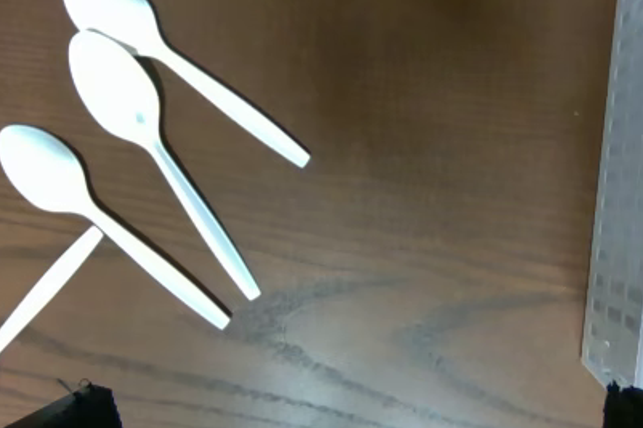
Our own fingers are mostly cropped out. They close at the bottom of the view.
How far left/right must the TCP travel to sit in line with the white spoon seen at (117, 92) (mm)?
129 mm left
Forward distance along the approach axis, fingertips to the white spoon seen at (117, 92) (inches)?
8.5 in
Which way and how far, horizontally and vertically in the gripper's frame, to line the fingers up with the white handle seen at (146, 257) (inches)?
4.6 in left; 2.7 in down
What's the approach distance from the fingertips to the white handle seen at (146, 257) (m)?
0.184 m
